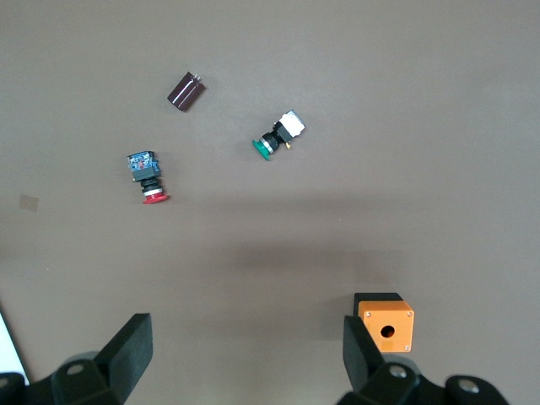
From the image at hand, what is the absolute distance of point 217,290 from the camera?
1.842 feet

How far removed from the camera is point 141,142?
51.5 cm

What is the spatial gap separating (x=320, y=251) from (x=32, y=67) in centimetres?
53.4

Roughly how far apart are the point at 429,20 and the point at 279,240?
0.404 meters

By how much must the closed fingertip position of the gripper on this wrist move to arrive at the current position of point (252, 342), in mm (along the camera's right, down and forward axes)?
(-24, 187, 416)

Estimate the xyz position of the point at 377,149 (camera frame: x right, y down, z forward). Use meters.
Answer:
(0.167, -0.086, 0.516)

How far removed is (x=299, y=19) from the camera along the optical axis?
481 mm

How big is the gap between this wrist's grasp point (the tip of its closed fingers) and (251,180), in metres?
0.375

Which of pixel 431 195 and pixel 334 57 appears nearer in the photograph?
pixel 334 57

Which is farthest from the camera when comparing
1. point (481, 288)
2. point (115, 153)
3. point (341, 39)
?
point (481, 288)

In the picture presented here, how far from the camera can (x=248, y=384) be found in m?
0.595

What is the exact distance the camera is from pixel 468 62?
0.491 metres

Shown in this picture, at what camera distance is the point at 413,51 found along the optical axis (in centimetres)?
48.8

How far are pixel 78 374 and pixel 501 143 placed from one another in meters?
0.611

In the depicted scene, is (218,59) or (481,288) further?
(481,288)

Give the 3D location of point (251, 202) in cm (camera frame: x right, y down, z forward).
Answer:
(-3.4, -0.3, 53.2)

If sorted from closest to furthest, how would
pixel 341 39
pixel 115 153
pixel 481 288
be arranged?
pixel 341 39 → pixel 115 153 → pixel 481 288

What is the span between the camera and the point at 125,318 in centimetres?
57.1

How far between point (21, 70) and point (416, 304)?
742 mm

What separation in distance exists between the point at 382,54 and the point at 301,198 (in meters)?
0.251

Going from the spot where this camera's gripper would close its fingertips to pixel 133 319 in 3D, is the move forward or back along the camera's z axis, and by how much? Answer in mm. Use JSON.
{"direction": "back", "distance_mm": 22}

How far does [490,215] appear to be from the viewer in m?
0.536

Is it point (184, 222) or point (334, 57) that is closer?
point (334, 57)

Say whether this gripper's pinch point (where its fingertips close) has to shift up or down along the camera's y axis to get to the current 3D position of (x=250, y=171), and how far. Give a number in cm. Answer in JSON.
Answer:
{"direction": "up", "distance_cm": 11.1}

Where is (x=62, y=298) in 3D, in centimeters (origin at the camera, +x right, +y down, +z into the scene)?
(-36.7, 16.5, 56.4)

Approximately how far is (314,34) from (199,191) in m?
0.298

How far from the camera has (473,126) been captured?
20.04 inches
